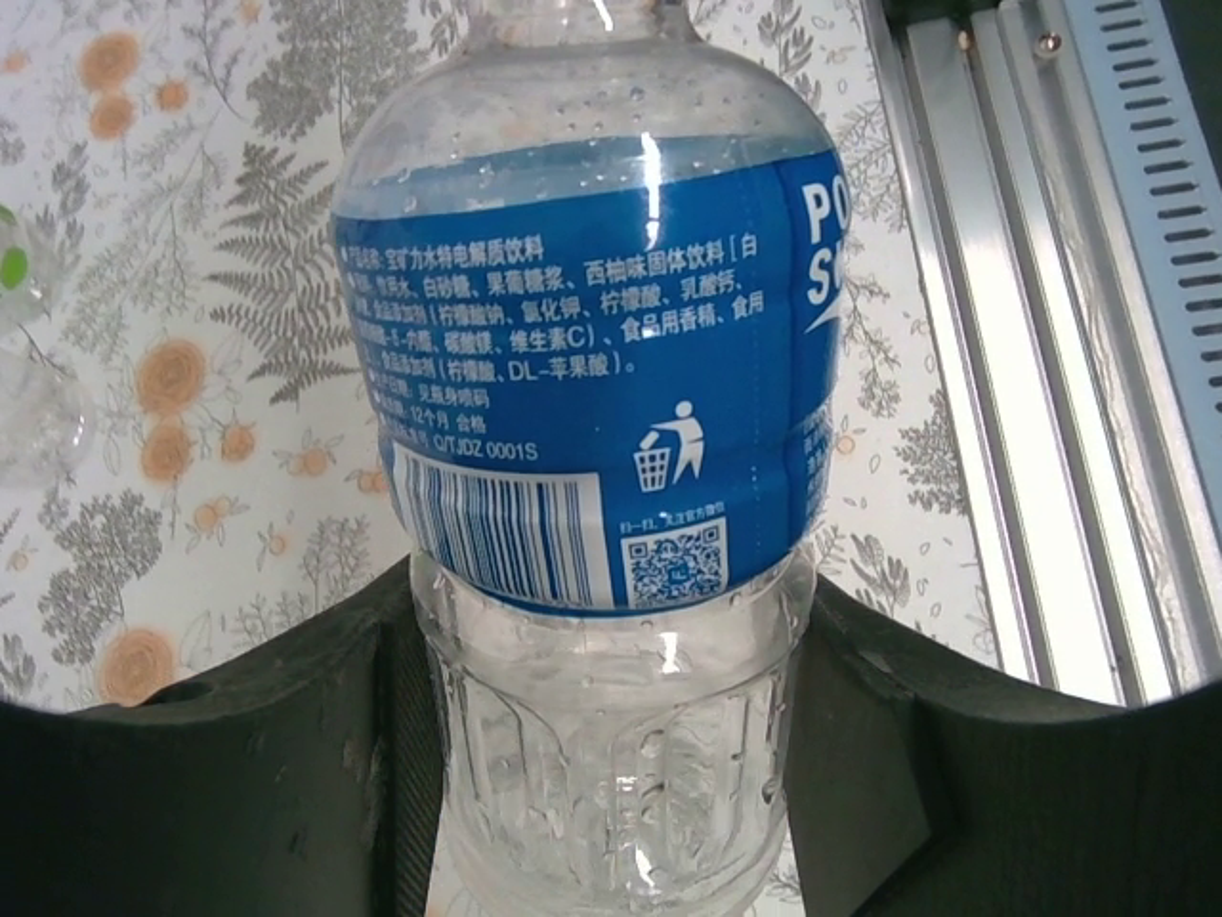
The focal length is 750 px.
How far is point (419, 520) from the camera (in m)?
0.089
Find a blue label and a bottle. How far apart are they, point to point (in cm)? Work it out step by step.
Blue label: pixel (600, 371), depth: about 7.1 cm
Bottle: pixel (592, 218), depth: about 6.7 cm
Offset in the image plane: about 1.3 cm
Depth offset = 7.1 - 6.7 = 0.4 cm
Total distance = sqrt(offset in the image plane^2 + depth offset^2) = sqrt(1.3^2 + 0.4^2) = 1.4 cm
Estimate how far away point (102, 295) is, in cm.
40.2
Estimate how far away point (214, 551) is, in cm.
35.6
